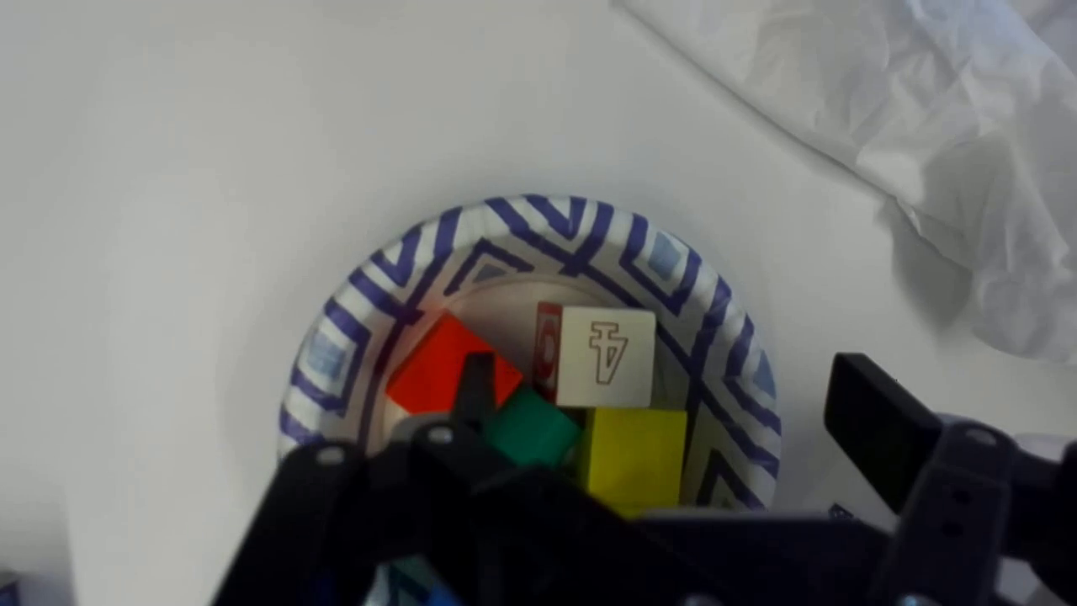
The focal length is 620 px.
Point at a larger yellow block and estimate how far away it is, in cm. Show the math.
Location: (633, 436)
Edge pixels: (580, 457), (681, 463)
Apparent span = sqrt((681 - 580)**2 + (463 - 457)**2) = 101 px
Actual span ~ 3.5 cm
Depth = focal length * actual span / apparent span = 620 * 3.5 / 101 = 21.5 cm
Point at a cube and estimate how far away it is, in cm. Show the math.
Location: (592, 364)
Edge pixels: (534, 352), (654, 361)
Apparent span = sqrt((654 - 534)**2 + (361 - 352)**2) = 120 px
Actual span ~ 4.3 cm
Depth = focal length * actual span / apparent span = 620 * 4.3 / 120 = 22.2 cm
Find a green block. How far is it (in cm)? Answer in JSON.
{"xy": [533, 432], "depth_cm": 20.7}
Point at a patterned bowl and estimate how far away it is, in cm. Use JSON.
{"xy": [510, 251], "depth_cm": 19.5}
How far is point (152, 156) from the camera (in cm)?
21.0
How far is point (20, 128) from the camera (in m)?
0.204
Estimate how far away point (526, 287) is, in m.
0.226
